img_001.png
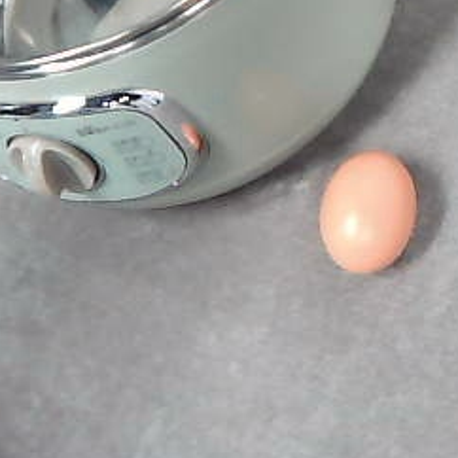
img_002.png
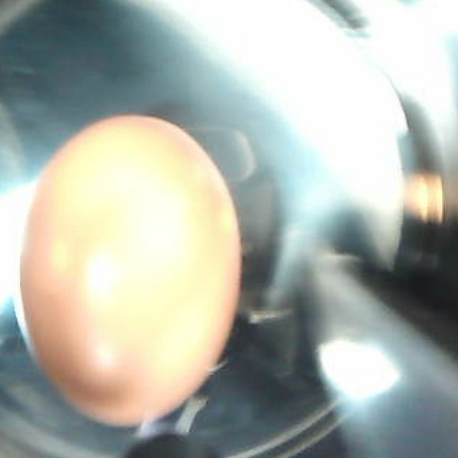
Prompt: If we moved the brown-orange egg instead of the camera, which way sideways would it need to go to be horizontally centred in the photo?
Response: Right.

